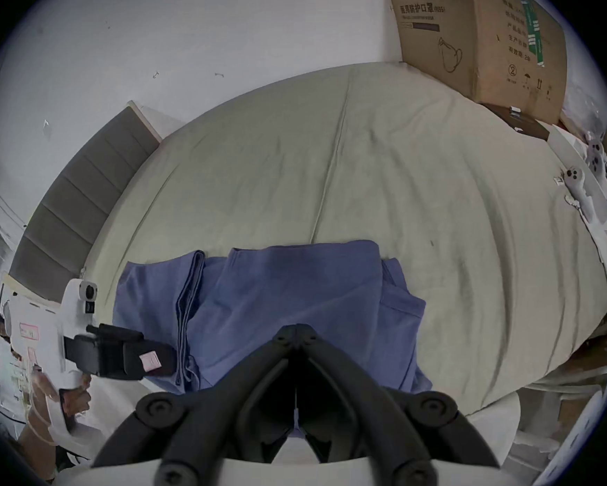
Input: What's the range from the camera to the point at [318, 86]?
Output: About 533 mm.
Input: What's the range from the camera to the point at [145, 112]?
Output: About 785 mm.
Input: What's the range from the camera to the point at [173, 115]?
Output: About 865 mm.
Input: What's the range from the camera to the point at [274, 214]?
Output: About 266 mm.
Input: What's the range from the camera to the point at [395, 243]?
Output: About 197 mm.
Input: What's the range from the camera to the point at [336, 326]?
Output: About 144 mm.
